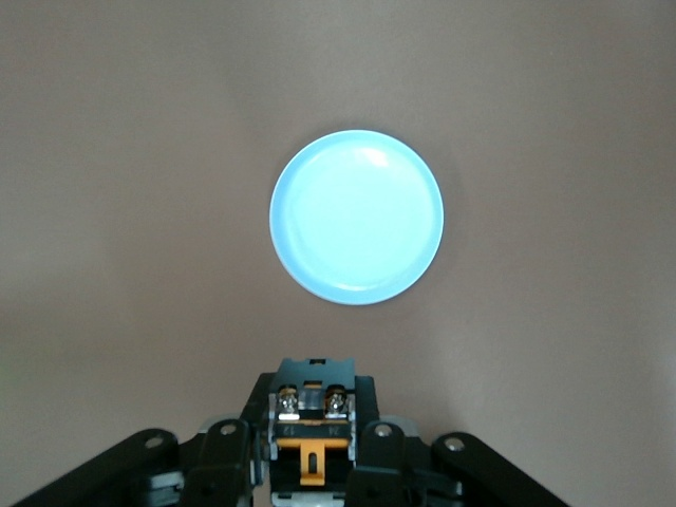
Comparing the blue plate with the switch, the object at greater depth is the blue plate.
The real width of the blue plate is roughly 186 millimetres.
